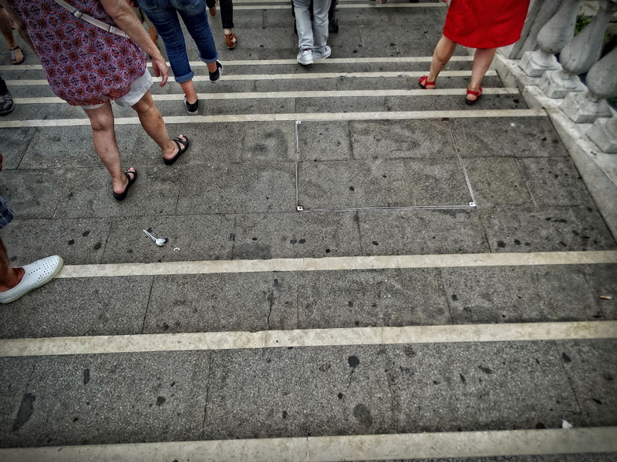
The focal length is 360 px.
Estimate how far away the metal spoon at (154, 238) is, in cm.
307.6
